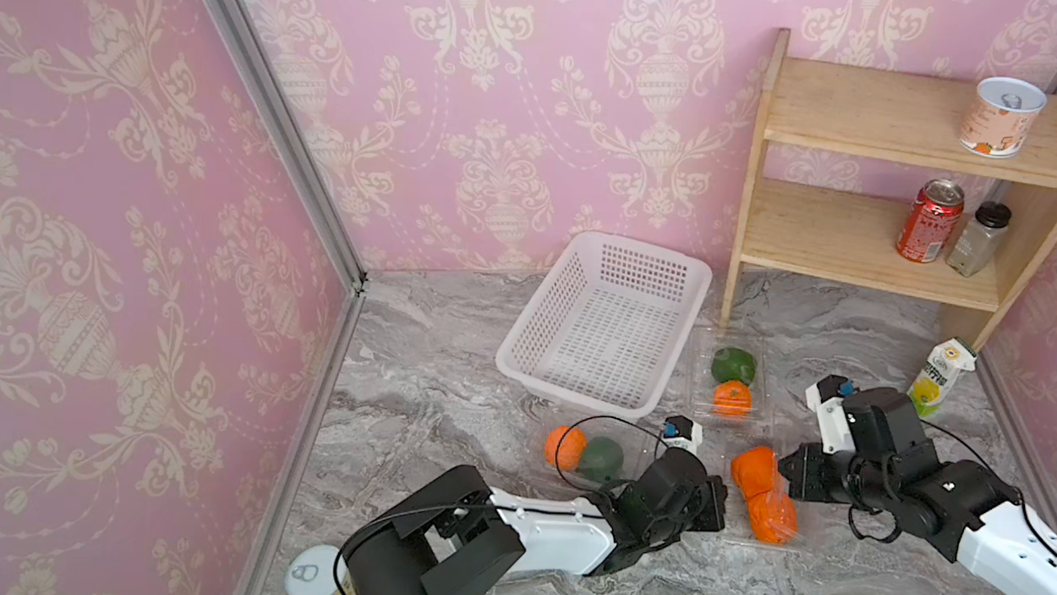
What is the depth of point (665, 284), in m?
1.150
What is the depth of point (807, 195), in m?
1.054
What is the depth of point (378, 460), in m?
0.976
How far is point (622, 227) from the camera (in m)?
1.185
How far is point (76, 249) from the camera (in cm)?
64.4
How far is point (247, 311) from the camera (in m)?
0.932
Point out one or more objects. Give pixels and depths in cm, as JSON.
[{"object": "glass spice jar", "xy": [976, 247], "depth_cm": 89.1}, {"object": "white plastic basket", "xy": [610, 322], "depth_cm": 114.2}, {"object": "red soda can", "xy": [928, 222], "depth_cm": 88.3}, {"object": "wooden shelf", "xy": [791, 233], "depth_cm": 99.7}, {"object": "white orange cup", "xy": [1002, 112], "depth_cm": 71.8}]
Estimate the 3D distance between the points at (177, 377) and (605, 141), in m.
0.692
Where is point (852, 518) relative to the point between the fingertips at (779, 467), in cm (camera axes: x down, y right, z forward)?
3.4, 5.5, -11.0
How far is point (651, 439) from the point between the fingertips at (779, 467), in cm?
17.2
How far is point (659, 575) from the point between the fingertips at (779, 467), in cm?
22.6
